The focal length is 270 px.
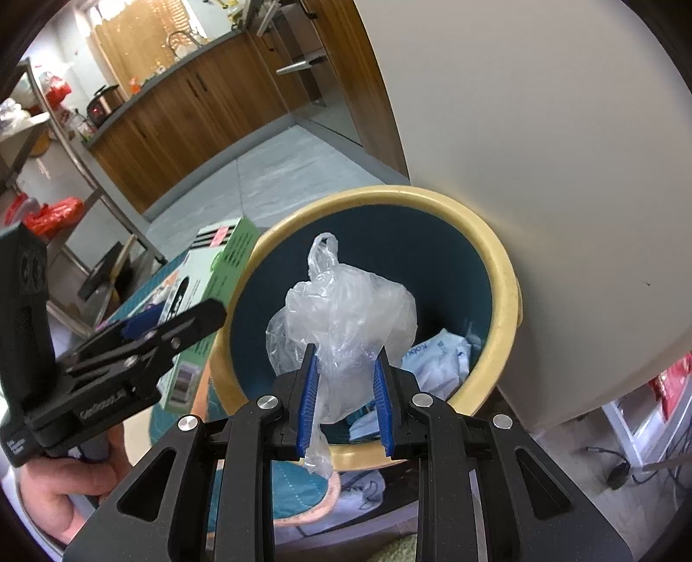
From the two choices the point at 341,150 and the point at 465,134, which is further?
the point at 341,150

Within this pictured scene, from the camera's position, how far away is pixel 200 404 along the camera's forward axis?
0.701ft

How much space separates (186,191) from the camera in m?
1.44

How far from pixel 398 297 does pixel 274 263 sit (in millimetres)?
190

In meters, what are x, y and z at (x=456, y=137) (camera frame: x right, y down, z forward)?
(0.083, -0.112, 0.167)

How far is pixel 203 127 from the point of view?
48.40 inches

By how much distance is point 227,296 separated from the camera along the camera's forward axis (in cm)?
14.8

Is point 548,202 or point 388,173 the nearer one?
point 548,202

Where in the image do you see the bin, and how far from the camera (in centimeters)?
[501, 277], 16.1 centimeters

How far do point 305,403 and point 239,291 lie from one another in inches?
7.78

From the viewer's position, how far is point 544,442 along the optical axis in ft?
0.84

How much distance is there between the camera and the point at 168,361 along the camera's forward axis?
10.4 centimetres

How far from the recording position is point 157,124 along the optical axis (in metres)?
1.07

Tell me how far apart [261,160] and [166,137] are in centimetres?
69.9

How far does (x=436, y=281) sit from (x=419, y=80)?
0.705ft

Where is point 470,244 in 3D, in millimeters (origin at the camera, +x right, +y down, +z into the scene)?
(102, -34, 201)

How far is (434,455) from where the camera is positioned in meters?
0.06

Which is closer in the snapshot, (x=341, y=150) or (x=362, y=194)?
(x=362, y=194)
